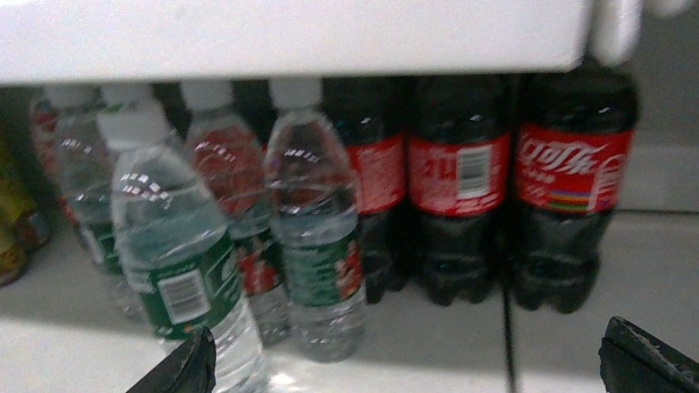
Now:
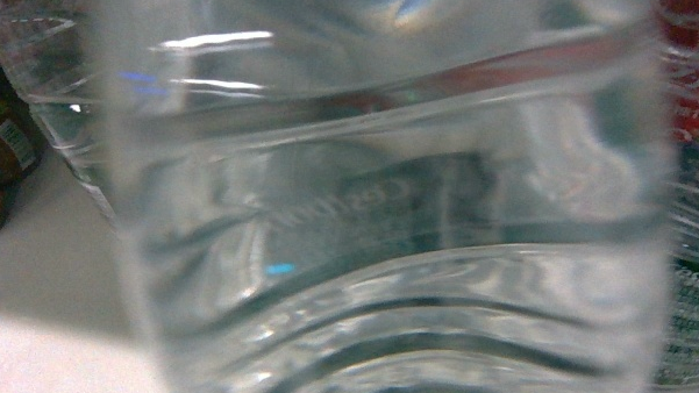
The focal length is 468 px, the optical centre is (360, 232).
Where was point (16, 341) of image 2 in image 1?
[29, 332]
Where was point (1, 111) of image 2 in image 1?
[35, 206]
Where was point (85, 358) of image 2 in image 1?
[69, 338]
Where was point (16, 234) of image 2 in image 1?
[32, 280]
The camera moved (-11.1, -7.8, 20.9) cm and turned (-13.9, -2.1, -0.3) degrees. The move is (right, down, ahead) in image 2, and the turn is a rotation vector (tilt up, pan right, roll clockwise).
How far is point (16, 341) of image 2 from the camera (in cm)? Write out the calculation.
Same point in image 1: (29, 332)
Lens distortion: small
Corrected for the turn = (29, 332) rotated by (13.9, 2.1, 0.3) degrees = (60, 214)
Shift in y = 214 - 341 = -127 px
Pixels from centre = 214 - 232 = -18 px
Depth = (focal length * move down - pixels from centre * move ahead) / shift = (468 * (-7.8) - (-18) * 20.9) / (-127) = (-3650.4 - (-376.2)) / (-127) = -3274.2 / (-127) = 25.8 cm
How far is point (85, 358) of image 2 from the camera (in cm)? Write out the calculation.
Same point in image 1: (69, 338)
Lens distortion: small
Corrected for the turn = (69, 338) rotated by (13.9, 2.1, 0.3) degrees = (99, 220)
Shift in y = 220 - 358 = -138 px
Pixels from centre = 220 - 232 = -12 px
Depth = (focal length * move down - pixels from centre * move ahead) / shift = (468 * (-7.8) - (-12) * 20.9) / (-138) = (-3650.4 - (-250.8)) / (-138) = -3399.6 / (-138) = 24.6 cm
